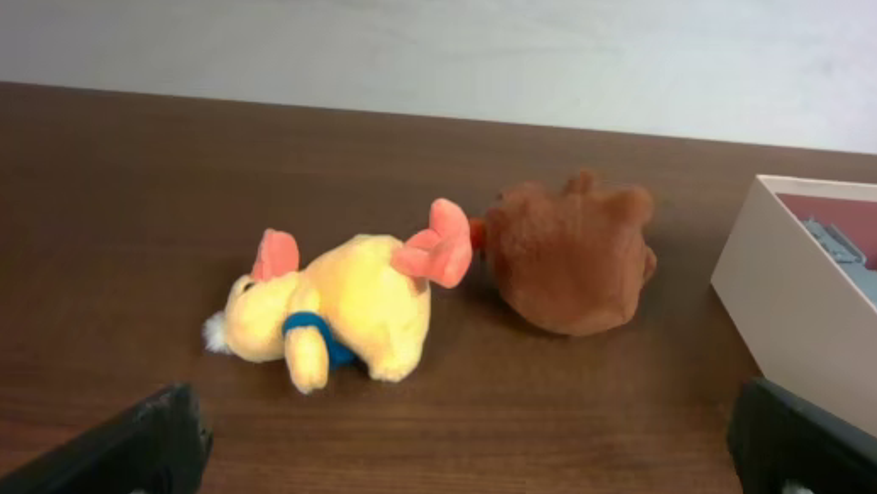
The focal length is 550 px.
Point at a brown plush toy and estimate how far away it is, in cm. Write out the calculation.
Position in the image: (570, 258)
Edge pixels: (491, 272), (644, 241)
Size in pixels = √((644 − 491)² + (272 − 241)²) = 156 px
Real size ≈ 9.5 cm
Distance = focal length × real size ÷ size in pixels = 550 × 9.5 ÷ 156 = 33.5 cm
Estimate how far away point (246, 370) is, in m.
0.305
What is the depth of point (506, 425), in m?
0.293
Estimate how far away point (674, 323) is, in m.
0.374
